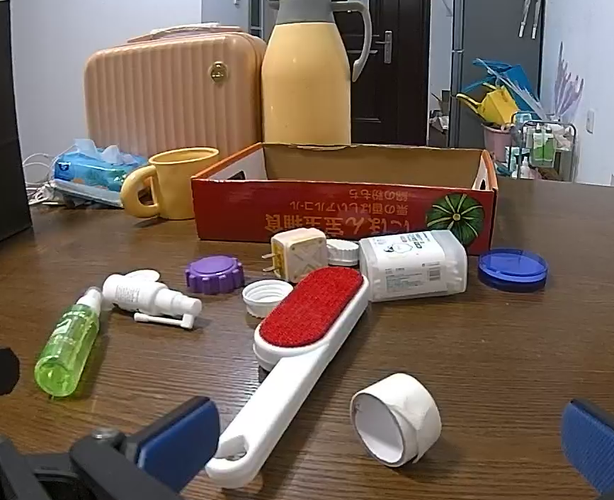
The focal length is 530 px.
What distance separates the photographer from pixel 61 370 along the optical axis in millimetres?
319

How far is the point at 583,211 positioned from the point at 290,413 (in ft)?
1.845

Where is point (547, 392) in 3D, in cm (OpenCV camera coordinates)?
(15.1, 9.1, 30.2)

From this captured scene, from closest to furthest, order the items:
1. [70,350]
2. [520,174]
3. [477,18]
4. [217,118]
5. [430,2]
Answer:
[70,350]
[217,118]
[520,174]
[477,18]
[430,2]

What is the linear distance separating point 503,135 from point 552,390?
2.544 meters

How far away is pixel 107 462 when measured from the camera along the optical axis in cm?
7.9

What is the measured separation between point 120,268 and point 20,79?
352.5 cm

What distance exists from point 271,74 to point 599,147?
1499 mm

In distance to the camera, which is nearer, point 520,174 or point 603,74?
point 603,74

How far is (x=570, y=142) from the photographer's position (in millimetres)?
2038

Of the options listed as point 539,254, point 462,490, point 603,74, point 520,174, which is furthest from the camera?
point 520,174

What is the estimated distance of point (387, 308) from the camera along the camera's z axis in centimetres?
42.3

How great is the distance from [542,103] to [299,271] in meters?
2.808

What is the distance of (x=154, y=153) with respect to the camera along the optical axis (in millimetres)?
827

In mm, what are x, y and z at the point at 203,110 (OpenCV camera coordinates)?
(-164, -213, 787)

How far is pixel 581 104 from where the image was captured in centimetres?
197.9

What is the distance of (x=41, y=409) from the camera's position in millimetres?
314

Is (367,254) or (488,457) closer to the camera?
(488,457)

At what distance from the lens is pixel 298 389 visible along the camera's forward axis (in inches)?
11.58

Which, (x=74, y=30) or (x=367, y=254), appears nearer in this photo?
(x=367, y=254)

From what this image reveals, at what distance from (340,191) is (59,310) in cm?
29.7

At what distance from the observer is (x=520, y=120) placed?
2363 mm

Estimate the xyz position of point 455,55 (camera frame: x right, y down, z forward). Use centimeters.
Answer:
(89.0, -123.1, 305.8)
